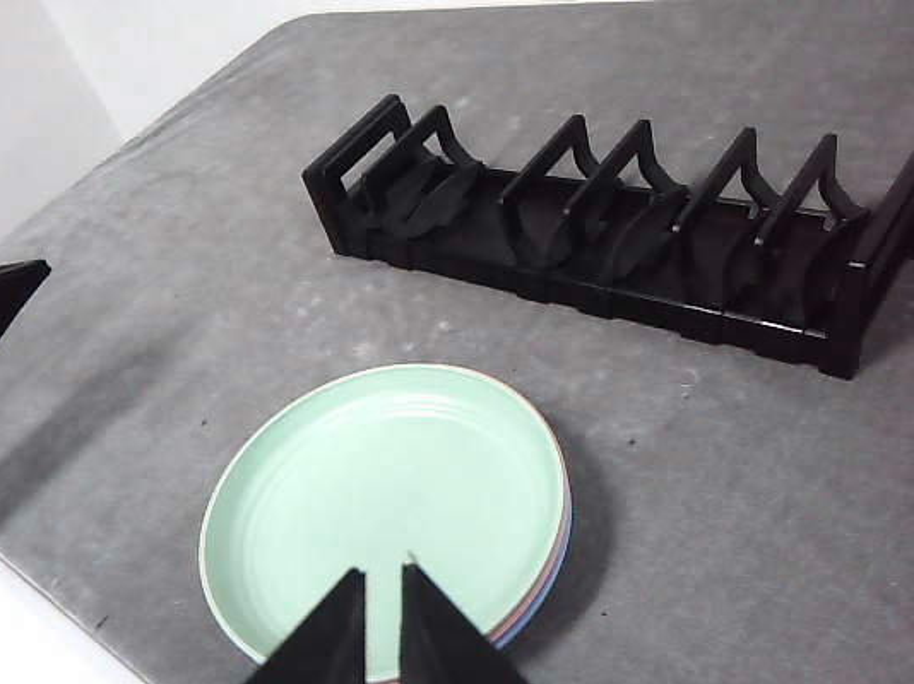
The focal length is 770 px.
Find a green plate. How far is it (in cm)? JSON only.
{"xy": [397, 462], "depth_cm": 46.6}
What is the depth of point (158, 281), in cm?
72.2
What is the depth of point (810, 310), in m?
0.431
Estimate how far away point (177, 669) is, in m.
0.430
